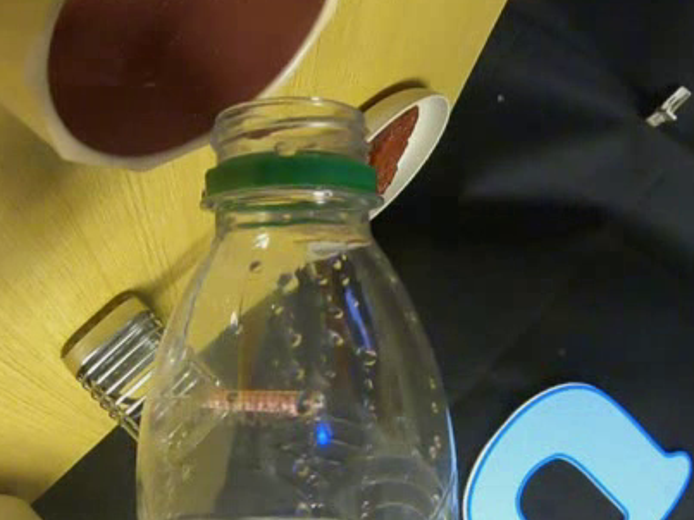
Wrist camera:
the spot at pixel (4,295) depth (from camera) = 12 inches.
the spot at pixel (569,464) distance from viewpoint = 25 inches.
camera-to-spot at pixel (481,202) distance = 32 inches.
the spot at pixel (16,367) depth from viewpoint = 13 inches.
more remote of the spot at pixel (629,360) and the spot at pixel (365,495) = The spot at pixel (629,360).
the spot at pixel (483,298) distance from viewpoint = 29 inches.
